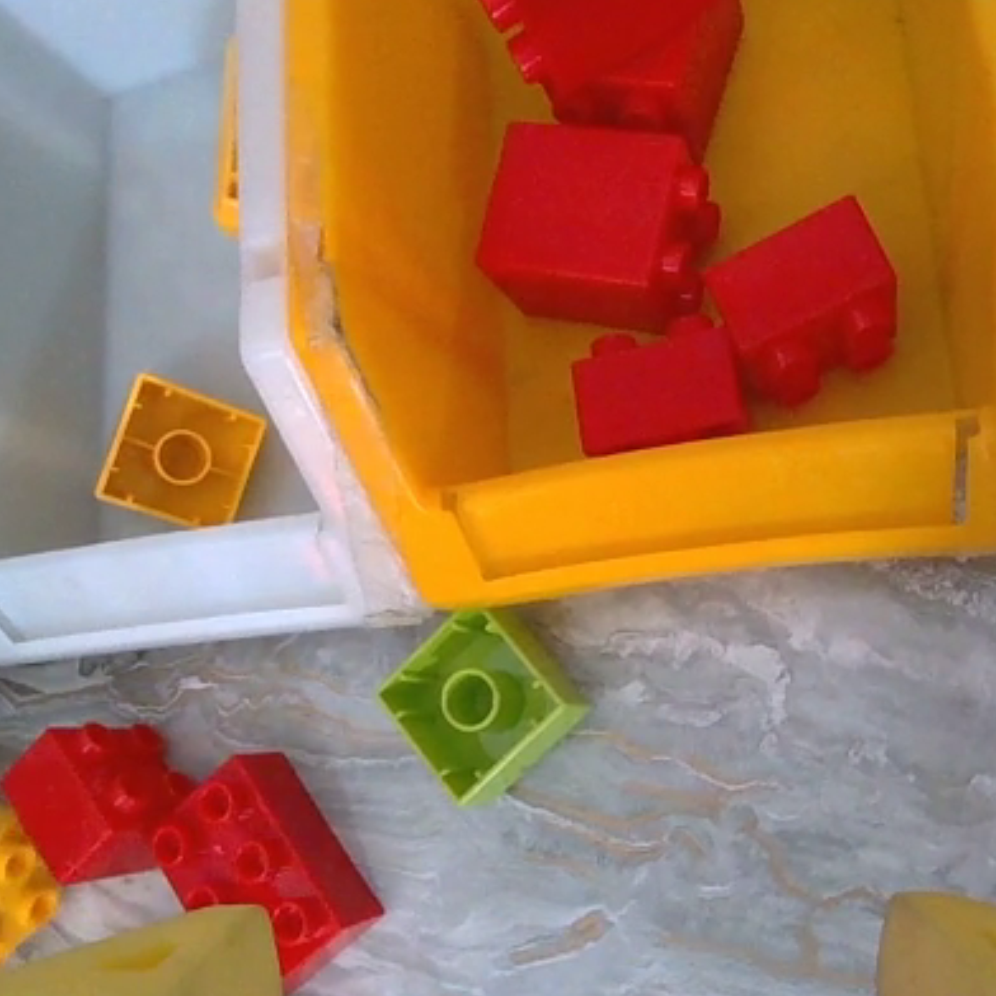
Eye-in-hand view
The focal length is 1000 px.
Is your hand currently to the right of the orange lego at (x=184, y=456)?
Yes.

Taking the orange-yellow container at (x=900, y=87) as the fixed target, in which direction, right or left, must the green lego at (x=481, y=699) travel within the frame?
right

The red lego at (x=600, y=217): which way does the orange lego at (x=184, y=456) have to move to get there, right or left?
right

